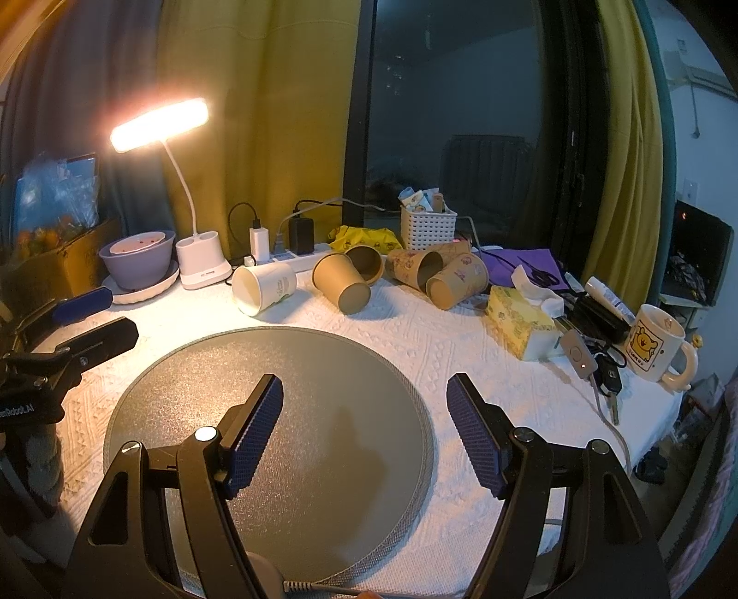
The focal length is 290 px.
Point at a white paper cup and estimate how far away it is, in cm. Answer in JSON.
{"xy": [263, 289], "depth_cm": 35.8}
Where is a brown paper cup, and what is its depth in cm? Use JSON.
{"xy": [342, 284], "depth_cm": 37.8}
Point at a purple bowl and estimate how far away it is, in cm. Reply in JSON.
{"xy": [139, 261], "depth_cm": 35.7}
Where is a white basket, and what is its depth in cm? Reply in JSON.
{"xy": [427, 228], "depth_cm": 52.2}
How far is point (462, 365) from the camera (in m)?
0.304
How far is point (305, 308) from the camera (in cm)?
40.6
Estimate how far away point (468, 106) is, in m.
0.668
